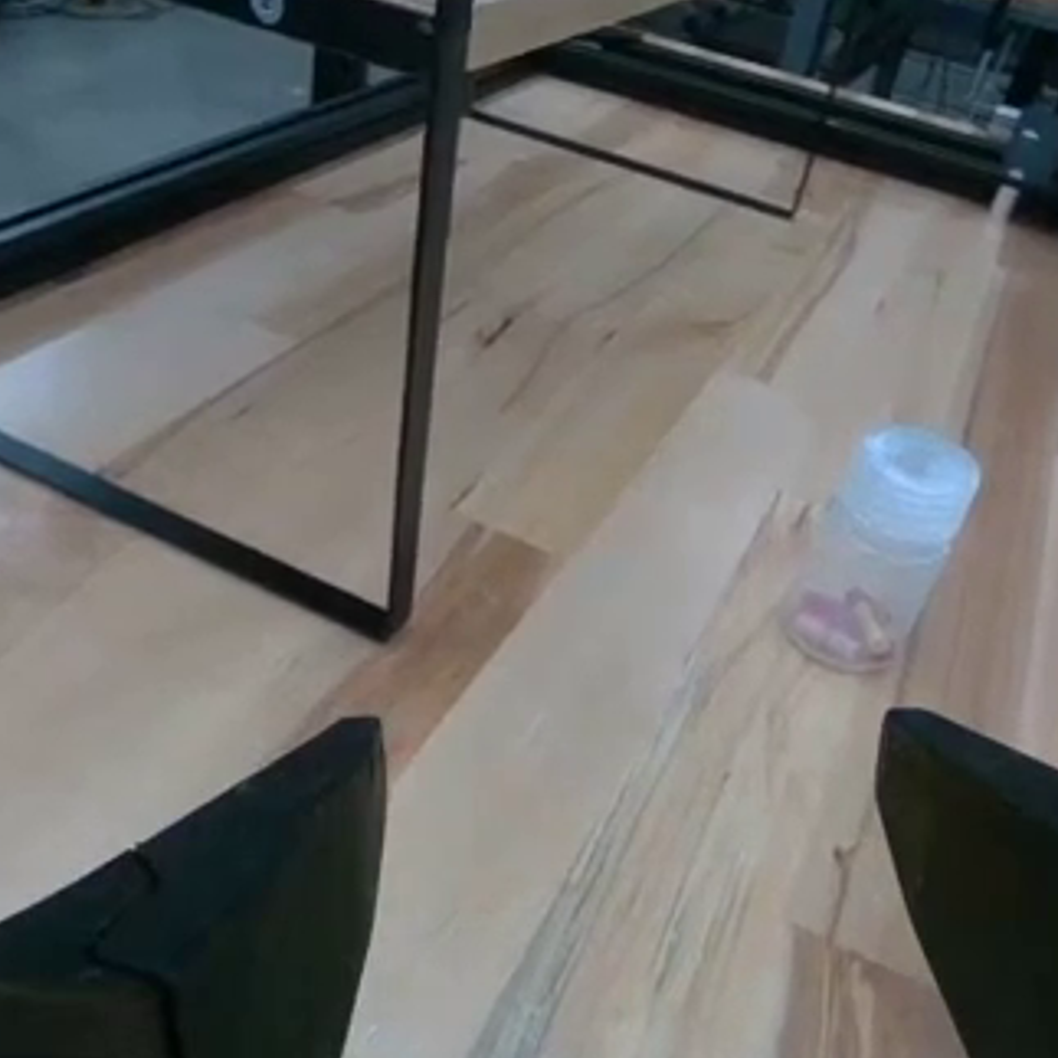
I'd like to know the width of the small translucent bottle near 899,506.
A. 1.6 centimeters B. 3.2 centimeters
B
